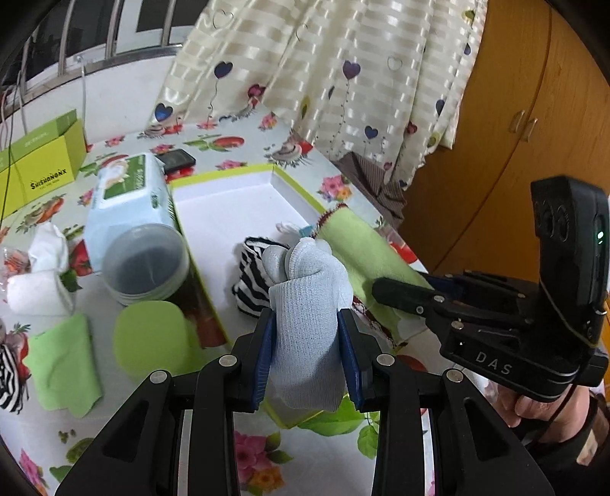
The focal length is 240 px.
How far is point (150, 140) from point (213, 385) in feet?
1.788

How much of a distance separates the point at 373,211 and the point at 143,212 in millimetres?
282

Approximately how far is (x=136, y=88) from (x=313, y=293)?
0.603 metres

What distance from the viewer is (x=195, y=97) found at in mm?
407

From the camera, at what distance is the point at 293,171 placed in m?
0.380

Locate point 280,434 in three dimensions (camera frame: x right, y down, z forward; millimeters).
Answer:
(-17, 127, 132)

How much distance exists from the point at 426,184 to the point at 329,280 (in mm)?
947

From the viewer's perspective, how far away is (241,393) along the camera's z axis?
6.5 cm

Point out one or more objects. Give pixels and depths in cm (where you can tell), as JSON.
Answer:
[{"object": "phone", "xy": [175, 160], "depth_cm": 33.1}, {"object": "open box", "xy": [229, 179], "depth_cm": 29.3}, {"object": "zebra-striped cloth", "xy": [250, 275], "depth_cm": 17.0}, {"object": "lime carton", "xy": [42, 168]}, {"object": "pale grey-white sock", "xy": [305, 275], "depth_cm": 10.6}, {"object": "wooden cabinet", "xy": [515, 115]}]

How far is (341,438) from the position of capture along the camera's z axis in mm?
136

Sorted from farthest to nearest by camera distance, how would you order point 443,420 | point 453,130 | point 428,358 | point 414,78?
point 453,130, point 414,78, point 428,358, point 443,420

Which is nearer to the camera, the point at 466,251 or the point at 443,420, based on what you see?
the point at 443,420

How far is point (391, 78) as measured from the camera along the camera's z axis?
1.742 ft

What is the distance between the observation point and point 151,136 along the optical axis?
0.413m

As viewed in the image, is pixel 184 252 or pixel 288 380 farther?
pixel 184 252

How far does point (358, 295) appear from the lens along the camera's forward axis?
0.166m

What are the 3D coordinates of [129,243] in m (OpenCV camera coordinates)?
(-0.132, -0.010, 0.142)

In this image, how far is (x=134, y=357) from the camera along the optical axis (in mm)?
93
